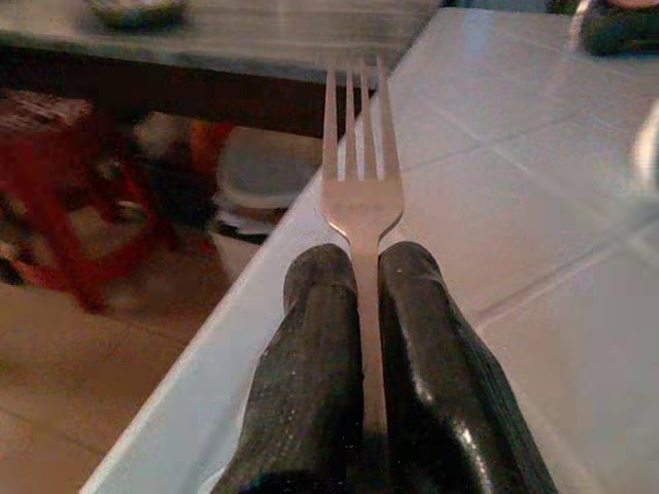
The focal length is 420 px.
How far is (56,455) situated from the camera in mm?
808

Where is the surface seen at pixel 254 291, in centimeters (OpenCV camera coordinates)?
(-3.0, 2.1, 17.2)

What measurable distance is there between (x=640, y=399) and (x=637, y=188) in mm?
140

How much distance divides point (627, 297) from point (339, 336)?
161 mm

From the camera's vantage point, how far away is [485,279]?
17.7cm

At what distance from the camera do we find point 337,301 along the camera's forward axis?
0.072m

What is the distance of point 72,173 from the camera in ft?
2.930

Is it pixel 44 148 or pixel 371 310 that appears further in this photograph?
pixel 44 148

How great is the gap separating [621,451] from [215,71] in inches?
17.51

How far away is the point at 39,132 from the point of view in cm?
84.2

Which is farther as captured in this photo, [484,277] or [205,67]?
[205,67]

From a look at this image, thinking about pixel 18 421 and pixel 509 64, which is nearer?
pixel 509 64

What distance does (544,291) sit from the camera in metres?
0.172

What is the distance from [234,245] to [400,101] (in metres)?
0.697

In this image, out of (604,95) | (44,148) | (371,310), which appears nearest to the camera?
(371,310)

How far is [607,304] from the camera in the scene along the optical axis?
0.167 meters

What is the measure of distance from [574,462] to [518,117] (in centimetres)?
24.1

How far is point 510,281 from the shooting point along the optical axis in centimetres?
17.6

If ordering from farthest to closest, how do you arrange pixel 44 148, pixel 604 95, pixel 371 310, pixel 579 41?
pixel 44 148 → pixel 579 41 → pixel 604 95 → pixel 371 310

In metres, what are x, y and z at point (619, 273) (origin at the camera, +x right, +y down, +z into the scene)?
(0.128, 0.014, 0.180)

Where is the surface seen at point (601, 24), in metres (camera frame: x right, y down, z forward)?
(0.265, -0.208, 0.397)

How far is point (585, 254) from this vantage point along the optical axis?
0.188 metres

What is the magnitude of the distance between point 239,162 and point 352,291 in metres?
0.984
